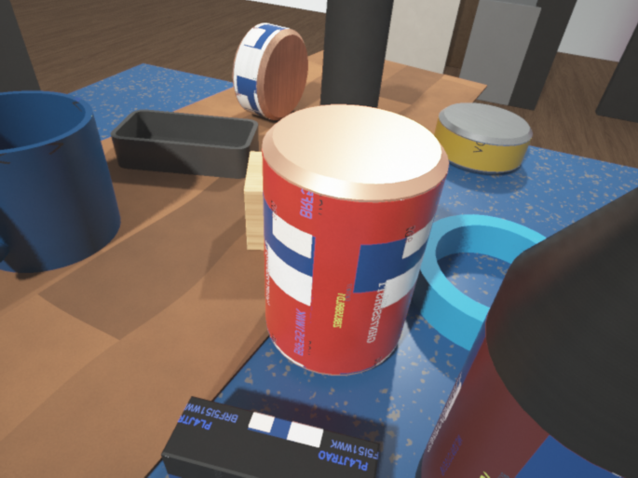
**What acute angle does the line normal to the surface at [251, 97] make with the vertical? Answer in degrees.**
75

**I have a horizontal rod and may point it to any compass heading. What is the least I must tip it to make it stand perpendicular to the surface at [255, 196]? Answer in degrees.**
1

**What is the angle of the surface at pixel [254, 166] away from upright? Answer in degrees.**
90

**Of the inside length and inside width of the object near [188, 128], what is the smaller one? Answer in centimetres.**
4.8

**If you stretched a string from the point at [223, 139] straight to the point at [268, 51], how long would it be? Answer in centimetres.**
8.6

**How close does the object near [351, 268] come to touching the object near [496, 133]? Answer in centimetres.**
17.4

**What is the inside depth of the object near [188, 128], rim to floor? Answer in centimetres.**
2.3

